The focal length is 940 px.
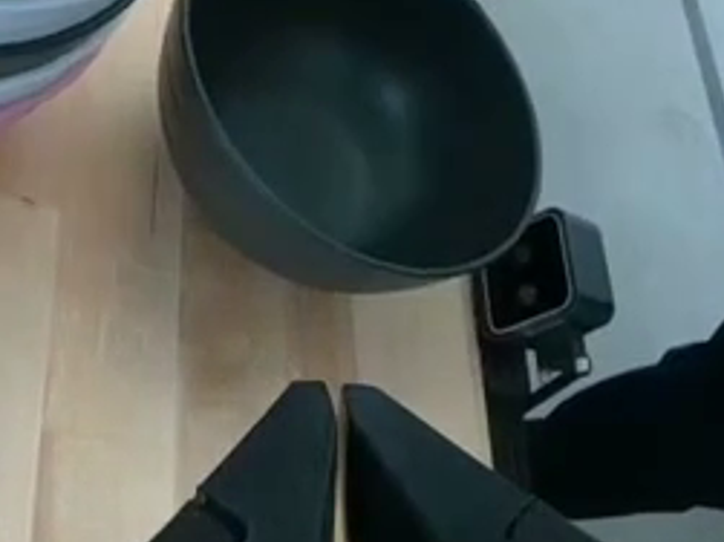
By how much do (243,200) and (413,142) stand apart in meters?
0.117

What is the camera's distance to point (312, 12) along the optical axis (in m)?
0.372

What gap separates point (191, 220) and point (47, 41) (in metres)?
0.135

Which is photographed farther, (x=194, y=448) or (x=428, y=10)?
(x=428, y=10)

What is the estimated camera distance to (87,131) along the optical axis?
33.5 centimetres

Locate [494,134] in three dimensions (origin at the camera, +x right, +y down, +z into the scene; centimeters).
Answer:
(5.0, -5.3, 37.0)

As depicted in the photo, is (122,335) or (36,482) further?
(122,335)

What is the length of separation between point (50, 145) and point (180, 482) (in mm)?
127

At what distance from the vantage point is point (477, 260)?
0.323 metres

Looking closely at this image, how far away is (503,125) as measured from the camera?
368 millimetres

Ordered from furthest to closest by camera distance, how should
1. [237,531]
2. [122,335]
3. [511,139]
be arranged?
[511,139]
[122,335]
[237,531]

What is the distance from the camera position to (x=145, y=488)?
29.8 centimetres

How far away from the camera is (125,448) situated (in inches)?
11.75

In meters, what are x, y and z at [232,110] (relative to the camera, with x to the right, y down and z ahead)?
(-0.050, -0.061, 0.353)

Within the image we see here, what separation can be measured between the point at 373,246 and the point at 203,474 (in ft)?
0.352

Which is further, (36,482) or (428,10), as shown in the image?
(428,10)

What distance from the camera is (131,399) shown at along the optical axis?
12.06 inches

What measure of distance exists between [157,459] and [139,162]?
4.39 inches

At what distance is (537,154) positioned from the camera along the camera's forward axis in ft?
1.168

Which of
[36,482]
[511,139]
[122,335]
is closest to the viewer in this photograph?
[36,482]

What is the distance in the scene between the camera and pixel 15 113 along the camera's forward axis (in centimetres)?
25.1

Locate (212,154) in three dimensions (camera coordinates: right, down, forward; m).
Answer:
(-0.047, -0.036, 0.283)
